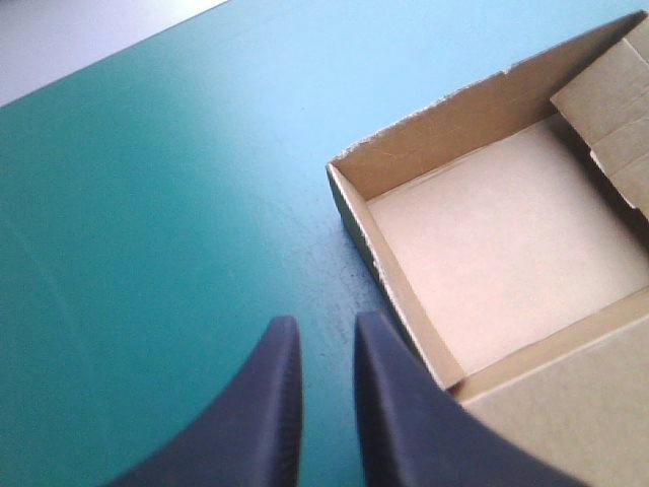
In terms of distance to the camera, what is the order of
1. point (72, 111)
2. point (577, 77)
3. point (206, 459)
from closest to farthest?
point (206, 459) < point (577, 77) < point (72, 111)

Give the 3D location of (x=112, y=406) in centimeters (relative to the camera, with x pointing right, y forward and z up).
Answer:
(-17.9, 43.6, -16.2)

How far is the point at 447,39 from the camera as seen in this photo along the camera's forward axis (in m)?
0.508

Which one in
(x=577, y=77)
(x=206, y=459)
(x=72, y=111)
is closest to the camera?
(x=206, y=459)

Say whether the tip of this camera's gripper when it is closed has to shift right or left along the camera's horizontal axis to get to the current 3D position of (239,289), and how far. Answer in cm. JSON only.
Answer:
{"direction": "left", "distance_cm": 7.4}

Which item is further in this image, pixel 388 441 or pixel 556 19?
pixel 556 19

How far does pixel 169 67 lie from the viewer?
1.807ft

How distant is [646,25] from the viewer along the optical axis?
0.335 meters

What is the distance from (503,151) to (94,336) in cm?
40.5

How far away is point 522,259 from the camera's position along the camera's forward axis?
0.420 m

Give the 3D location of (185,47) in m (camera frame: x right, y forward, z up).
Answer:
(-0.149, 0.557, 0.190)

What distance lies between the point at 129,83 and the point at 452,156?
0.355 m

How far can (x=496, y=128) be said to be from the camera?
16.98 inches

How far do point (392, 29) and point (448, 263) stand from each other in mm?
255

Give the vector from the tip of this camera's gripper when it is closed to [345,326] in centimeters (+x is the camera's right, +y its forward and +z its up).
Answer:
(2.0, 30.8, -6.1)

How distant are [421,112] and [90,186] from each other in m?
0.345

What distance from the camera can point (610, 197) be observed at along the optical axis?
0.426m

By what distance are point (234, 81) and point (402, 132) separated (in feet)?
0.781

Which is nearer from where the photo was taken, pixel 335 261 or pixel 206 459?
pixel 206 459

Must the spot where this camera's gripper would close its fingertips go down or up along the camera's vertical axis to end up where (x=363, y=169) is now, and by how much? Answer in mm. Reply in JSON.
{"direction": "up", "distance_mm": 70}

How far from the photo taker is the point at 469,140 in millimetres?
430

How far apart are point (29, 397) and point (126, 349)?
0.308 ft

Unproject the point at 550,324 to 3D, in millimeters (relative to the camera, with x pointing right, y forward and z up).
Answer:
(181, 400, -84)

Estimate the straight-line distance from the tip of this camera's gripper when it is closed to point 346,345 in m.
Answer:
0.313

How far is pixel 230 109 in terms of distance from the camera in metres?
0.520

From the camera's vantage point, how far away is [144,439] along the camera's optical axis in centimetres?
42.2
